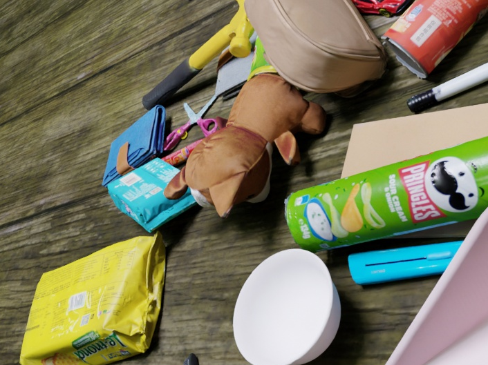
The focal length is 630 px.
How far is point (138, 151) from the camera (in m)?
1.016
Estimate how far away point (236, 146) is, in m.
0.711
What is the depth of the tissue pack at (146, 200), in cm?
89.1
